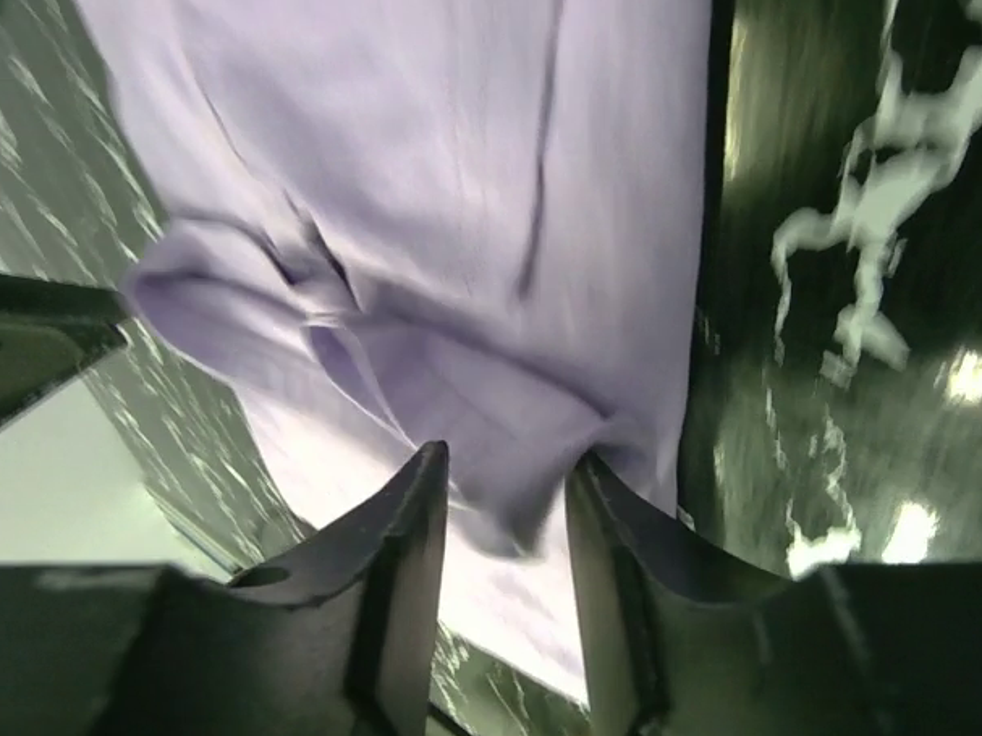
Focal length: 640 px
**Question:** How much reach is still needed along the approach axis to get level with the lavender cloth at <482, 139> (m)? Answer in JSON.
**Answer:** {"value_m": 0.049}

